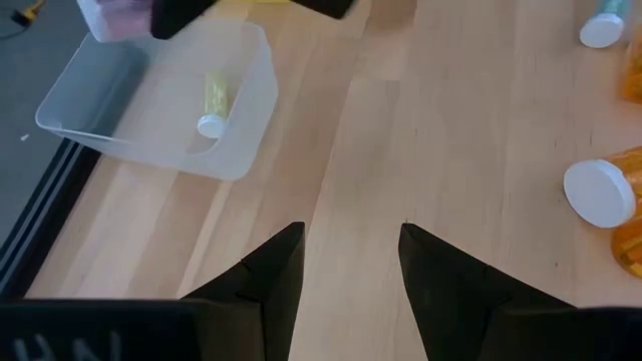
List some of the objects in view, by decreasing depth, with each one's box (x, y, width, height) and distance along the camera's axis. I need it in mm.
1. clear plastic bin: [36, 18, 242, 161], 353 mm
2. small tube with white cap: [198, 73, 31, 66], 293 mm
3. small tube with white cap: [580, 0, 52, 48], 262 mm
4. orange pill bottle: [564, 146, 78, 132], 201 mm

